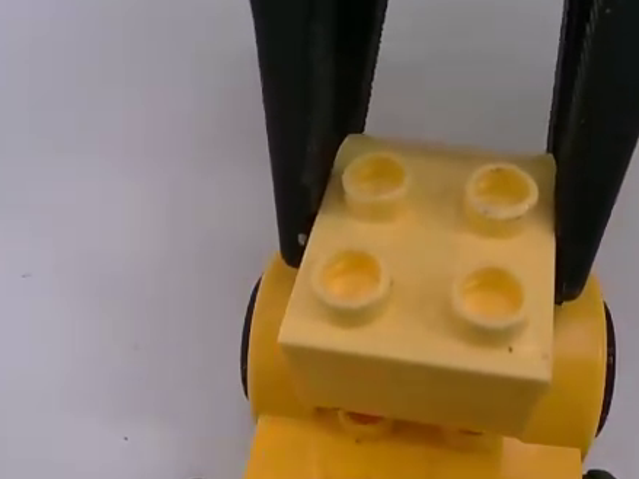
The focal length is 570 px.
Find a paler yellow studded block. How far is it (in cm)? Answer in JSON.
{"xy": [418, 318], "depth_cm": 7.1}
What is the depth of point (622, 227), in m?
0.139
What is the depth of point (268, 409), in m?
0.090
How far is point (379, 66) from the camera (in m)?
0.177
